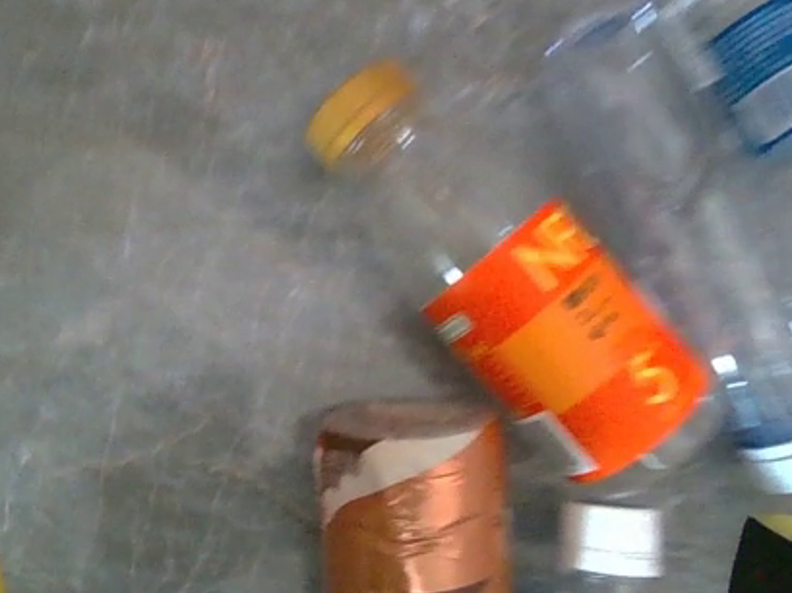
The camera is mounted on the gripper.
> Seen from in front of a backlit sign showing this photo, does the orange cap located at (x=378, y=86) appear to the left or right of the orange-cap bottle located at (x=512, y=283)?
left
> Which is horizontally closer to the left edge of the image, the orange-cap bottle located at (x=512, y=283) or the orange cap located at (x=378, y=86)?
the orange cap
